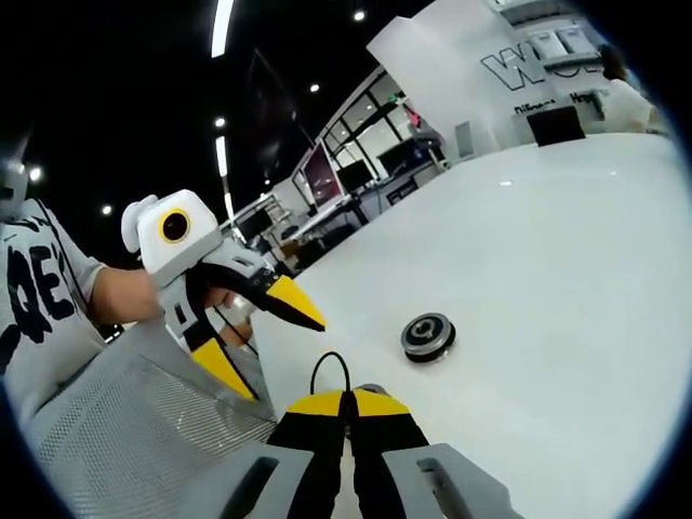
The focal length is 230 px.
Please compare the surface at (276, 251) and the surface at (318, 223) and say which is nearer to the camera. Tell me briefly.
The surface at (318, 223), I think.
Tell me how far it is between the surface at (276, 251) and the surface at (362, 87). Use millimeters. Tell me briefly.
Estimated: 3004 millimeters.
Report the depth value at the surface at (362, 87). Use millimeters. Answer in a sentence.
It's 2511 millimeters away.
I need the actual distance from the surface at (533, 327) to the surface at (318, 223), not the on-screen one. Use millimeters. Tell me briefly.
roughly 719 millimeters
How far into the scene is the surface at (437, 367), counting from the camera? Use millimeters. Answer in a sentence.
The depth is 153 millimeters.
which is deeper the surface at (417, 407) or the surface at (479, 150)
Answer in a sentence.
I'd go with the surface at (479, 150).
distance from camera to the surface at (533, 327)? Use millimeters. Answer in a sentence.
The camera is 124 millimeters from the surface at (533, 327).
